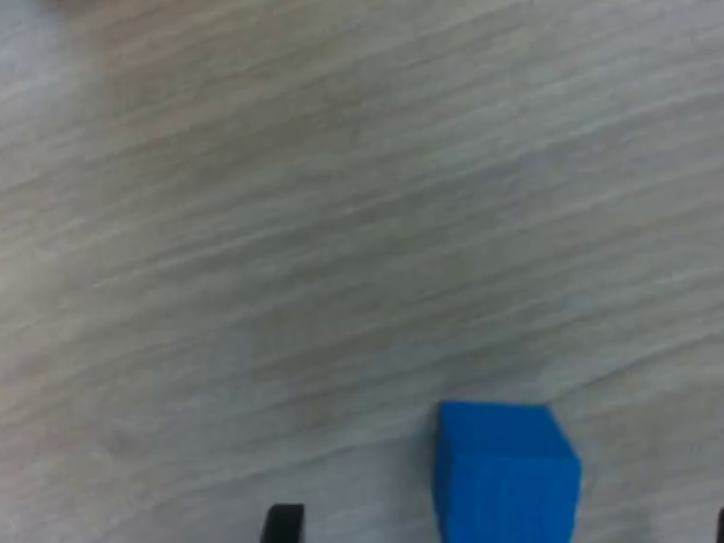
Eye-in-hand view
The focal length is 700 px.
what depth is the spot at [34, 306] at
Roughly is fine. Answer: ~0.16m
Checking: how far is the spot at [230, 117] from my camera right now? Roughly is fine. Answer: ~0.15m
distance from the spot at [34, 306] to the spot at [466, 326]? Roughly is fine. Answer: ~0.10m
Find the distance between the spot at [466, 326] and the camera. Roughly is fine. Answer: ~0.16m
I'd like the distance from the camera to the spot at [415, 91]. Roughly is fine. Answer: ~0.15m
